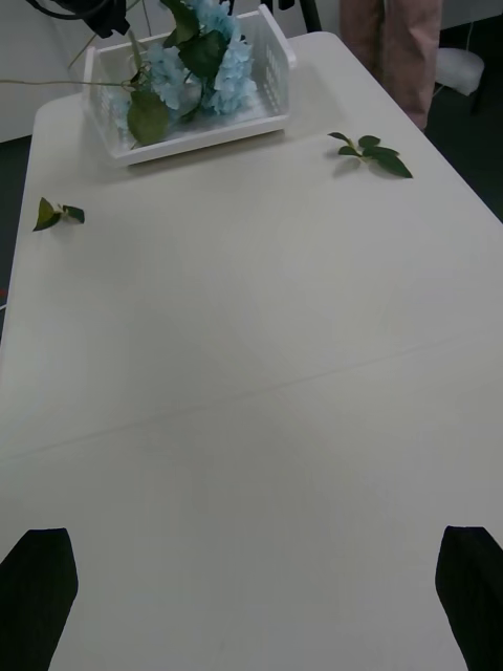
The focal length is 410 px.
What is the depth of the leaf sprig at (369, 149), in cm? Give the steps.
True size ≈ 13.3 cm
Edges: (329, 135), (402, 162)
Size in the image = √((402 - 329)² + (162 - 135)²) = 78 px
Distance from the camera = focal length · true size / size in the image = 410 · 13.3 / 78 = 69.9 cm
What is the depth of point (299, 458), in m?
0.433
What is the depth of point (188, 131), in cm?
79.0
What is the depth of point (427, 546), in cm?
37.3
